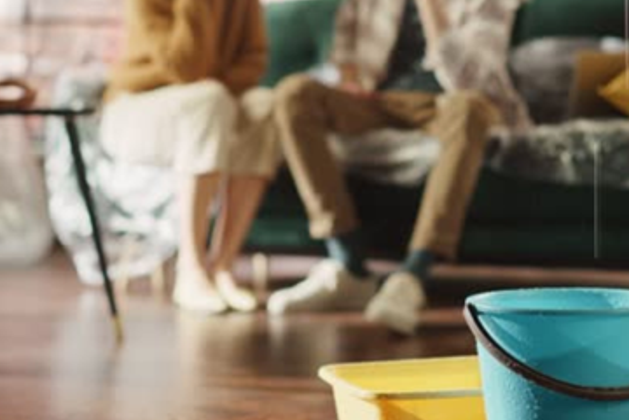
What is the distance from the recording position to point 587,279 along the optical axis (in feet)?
12.9

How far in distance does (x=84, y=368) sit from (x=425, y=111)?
1.18m

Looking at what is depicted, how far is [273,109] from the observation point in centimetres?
344

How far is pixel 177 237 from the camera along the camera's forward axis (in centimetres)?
379

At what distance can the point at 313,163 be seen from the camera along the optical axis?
3.28 m

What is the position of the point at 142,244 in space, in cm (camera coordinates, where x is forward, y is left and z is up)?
(393, 45, -9)

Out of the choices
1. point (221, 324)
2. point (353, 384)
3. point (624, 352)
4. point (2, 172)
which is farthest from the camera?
point (2, 172)

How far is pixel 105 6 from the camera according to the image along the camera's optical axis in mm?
5362

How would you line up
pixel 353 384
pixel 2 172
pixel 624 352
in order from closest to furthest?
pixel 624 352
pixel 353 384
pixel 2 172

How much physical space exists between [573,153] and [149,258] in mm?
1235

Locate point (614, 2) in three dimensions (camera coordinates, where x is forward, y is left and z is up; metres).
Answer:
(3.67, -0.75, 0.52)

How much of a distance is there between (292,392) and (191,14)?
139cm

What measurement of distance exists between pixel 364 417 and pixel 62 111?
1156 mm

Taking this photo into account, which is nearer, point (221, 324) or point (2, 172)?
point (221, 324)

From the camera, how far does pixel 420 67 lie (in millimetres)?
3618

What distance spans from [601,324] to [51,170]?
2.73 m

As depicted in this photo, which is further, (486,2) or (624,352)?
(486,2)

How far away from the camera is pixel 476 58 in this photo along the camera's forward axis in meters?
3.33

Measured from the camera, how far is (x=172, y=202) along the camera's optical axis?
3.79 meters

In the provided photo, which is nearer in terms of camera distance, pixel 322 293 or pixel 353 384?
pixel 353 384

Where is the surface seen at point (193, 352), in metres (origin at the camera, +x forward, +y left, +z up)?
(2.68, 0.22, -0.26)

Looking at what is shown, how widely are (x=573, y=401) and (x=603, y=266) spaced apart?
74.1 inches

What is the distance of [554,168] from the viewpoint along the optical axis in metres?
3.22
